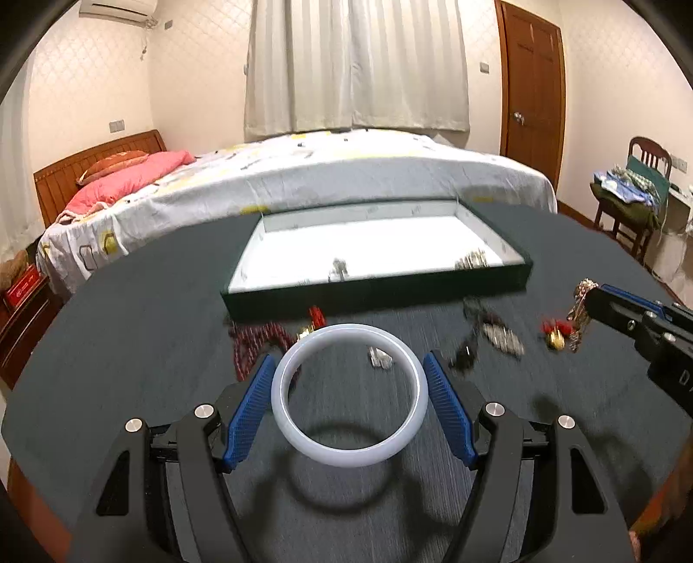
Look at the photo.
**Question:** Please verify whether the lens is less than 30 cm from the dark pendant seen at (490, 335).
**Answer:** yes

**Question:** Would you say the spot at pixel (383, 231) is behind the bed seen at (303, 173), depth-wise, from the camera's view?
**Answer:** no

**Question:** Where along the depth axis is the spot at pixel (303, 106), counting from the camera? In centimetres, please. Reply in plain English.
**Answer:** The spot at pixel (303, 106) sits 150.8 cm from the camera.

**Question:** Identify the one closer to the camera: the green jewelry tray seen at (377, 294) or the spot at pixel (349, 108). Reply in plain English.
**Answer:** Weighing the green jewelry tray seen at (377, 294) against the spot at pixel (349, 108) for camera distance, the nearer is the green jewelry tray seen at (377, 294).

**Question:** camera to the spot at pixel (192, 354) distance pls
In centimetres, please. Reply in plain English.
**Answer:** Seen from the camera, the spot at pixel (192, 354) lies at a depth of 21.1 cm.

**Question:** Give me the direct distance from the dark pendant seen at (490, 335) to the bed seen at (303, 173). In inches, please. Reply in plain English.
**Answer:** Taking depth into account, the dark pendant seen at (490, 335) and the bed seen at (303, 173) are 20.7 in apart.

